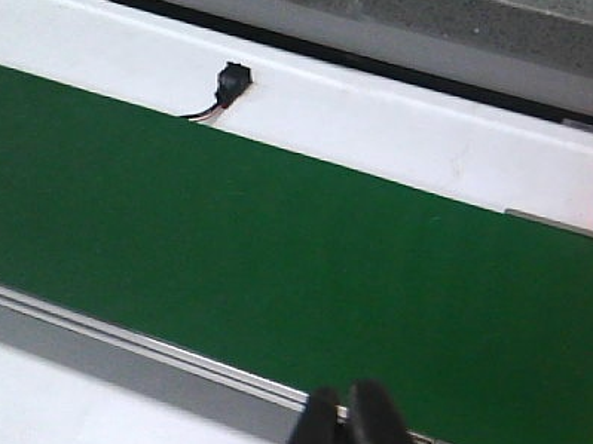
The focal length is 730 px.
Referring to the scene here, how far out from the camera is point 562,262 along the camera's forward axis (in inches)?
15.42

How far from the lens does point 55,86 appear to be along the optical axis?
492mm

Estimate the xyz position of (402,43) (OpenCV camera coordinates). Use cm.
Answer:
(8.4, -14.1, 57.9)

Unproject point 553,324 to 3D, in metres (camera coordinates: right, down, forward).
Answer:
(0.131, 0.052, 0.366)

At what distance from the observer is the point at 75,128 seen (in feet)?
1.532

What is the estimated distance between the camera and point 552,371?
0.349m

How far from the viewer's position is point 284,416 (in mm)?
408

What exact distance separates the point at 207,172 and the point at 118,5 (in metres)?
0.301

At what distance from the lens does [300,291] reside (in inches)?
15.10

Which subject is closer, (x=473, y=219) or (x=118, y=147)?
(x=473, y=219)

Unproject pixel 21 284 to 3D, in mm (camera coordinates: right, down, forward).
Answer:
(-142, 32, 389)

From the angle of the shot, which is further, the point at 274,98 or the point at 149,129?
the point at 274,98

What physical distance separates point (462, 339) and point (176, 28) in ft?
1.340

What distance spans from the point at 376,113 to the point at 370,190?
0.164 metres

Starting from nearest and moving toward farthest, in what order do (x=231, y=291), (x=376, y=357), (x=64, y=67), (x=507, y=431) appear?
(x=507, y=431)
(x=376, y=357)
(x=231, y=291)
(x=64, y=67)

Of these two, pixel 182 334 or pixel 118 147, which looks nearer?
pixel 182 334

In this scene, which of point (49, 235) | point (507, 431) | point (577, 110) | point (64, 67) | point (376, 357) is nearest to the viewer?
point (507, 431)

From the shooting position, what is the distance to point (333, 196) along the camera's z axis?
0.426 meters

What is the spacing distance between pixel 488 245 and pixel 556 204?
0.456 ft

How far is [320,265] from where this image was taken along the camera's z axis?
0.394 metres

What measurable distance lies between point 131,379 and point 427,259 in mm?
183

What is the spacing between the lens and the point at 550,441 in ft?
1.069

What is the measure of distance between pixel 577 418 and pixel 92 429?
25.4 cm
